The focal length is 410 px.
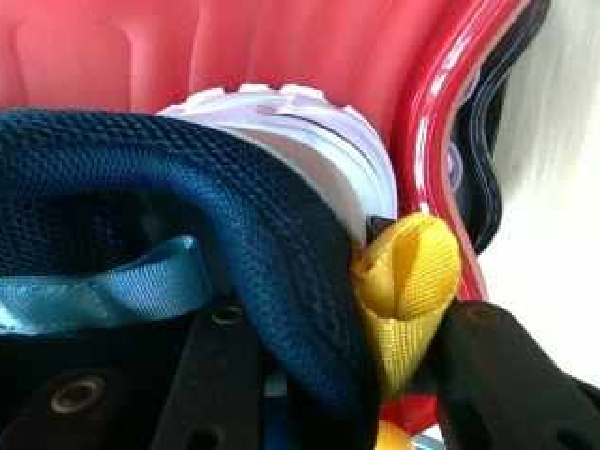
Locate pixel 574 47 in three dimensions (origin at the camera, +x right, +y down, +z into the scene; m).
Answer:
(0.245, -0.158, 0.363)

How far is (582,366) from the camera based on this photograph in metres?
0.434

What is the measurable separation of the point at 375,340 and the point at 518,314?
445 mm

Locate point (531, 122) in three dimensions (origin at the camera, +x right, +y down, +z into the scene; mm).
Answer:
(223, -99, 393)

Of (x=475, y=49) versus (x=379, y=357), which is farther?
(x=475, y=49)

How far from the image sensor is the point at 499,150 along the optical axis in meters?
0.411

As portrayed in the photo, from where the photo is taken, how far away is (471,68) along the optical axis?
0.134m

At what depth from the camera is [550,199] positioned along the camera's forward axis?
0.404 metres

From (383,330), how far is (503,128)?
39.9cm

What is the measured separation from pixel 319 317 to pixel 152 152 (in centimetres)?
4.1

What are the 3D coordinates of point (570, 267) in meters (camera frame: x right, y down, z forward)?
(0.275, 0.043, 0.413)

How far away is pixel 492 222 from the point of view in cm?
33.7

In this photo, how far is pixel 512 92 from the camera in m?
0.393

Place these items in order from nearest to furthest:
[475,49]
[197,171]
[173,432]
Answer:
[173,432], [197,171], [475,49]

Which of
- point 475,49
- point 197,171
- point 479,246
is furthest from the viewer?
point 479,246

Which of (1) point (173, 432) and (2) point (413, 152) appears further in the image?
(2) point (413, 152)

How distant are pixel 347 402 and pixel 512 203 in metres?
0.414

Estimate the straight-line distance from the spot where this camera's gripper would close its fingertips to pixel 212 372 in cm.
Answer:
6.0

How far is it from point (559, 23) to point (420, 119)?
326 millimetres

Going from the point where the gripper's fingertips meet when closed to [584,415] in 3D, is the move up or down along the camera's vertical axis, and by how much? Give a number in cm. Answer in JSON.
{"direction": "down", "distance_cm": 1.6}

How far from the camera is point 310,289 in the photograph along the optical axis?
0.069 meters

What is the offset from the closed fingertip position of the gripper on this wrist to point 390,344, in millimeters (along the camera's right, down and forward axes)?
(8, 13, -42)

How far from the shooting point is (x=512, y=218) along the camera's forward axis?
42.4 cm

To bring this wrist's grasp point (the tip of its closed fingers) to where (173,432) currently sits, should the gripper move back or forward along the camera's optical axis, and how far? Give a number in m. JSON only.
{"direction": "back", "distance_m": 0.065}

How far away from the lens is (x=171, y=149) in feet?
0.234

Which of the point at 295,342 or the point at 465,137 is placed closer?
the point at 295,342

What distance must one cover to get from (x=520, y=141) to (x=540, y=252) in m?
0.116
